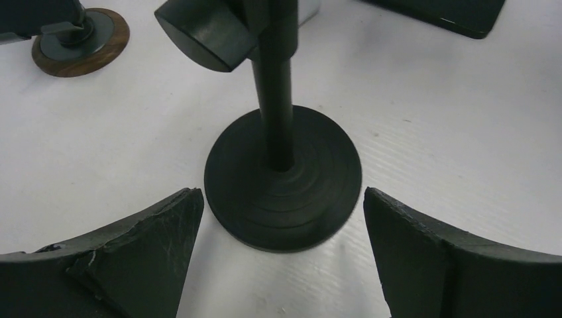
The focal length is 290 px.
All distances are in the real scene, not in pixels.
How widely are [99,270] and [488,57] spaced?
12.79 inches

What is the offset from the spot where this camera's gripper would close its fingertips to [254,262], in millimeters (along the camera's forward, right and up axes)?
(36, -18, -46)

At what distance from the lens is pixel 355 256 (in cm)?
18.5

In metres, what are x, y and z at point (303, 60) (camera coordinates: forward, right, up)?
(0.268, 0.017, 0.094)

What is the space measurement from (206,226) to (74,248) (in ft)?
0.407

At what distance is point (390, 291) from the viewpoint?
11.2cm

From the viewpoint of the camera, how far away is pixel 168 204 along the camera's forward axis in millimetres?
120

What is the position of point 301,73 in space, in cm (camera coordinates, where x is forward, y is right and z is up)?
(26.0, 1.6, 8.0)

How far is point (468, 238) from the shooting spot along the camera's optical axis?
3.39 inches

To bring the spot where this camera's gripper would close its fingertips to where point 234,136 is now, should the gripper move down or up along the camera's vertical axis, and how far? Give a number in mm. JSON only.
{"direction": "up", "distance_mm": 38}

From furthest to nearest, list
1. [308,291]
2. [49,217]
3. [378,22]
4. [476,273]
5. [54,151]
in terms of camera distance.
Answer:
[378,22] → [54,151] → [49,217] → [308,291] → [476,273]

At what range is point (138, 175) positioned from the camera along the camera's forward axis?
219mm

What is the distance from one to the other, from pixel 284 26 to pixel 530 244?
206mm

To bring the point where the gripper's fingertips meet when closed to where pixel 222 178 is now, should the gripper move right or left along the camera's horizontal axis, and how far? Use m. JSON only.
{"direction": "left", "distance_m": 0.042}

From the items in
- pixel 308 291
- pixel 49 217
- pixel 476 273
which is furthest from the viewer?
pixel 49 217

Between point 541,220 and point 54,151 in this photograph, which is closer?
point 541,220

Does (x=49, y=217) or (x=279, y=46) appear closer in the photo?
(x=279, y=46)

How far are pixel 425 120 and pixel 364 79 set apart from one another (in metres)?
0.063

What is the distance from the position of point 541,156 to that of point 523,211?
0.170ft

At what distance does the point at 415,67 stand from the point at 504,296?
24.5 cm

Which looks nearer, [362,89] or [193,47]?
[193,47]

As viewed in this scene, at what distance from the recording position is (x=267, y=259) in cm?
18.6

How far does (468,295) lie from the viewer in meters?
0.063

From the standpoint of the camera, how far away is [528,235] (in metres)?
0.186

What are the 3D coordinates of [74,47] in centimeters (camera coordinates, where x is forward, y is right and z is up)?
(27.3, -20.2, 11.0)

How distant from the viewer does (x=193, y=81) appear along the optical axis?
0.261 meters

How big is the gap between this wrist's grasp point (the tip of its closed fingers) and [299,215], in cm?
4.2
